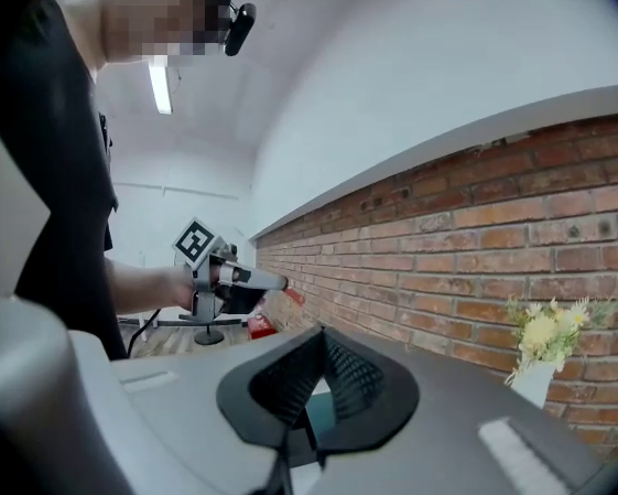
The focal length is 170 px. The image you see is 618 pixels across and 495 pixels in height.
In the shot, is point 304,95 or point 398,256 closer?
point 398,256

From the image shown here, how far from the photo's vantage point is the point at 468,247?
0.310m

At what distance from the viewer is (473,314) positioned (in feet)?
0.916

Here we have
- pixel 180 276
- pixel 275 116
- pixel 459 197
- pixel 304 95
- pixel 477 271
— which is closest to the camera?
pixel 180 276

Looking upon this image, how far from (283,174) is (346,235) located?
0.775m

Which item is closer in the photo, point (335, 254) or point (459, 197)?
point (459, 197)

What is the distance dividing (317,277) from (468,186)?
80.6 cm

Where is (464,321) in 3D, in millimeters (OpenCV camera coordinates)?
(388, 191, 296)

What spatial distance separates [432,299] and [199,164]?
128.42 inches

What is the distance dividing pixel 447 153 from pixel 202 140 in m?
3.414

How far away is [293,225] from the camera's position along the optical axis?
1321mm

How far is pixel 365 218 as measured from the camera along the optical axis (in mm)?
649

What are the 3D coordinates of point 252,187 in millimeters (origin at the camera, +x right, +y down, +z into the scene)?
(-921, -959, 2565)

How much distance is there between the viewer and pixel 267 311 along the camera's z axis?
186.7 centimetres

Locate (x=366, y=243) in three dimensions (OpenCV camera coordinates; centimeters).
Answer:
(22.8, -1.8, 63.6)

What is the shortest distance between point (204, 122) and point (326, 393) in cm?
326.9

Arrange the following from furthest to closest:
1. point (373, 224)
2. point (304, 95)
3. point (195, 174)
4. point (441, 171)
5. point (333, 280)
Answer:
point (195, 174)
point (304, 95)
point (333, 280)
point (373, 224)
point (441, 171)

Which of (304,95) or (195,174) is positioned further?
(195,174)

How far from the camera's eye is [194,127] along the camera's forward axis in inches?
80.36

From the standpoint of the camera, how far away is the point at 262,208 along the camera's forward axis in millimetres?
1744

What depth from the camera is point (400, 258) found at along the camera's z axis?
1.621 feet

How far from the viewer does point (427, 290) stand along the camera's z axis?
400 millimetres

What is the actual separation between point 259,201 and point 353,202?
1516 millimetres
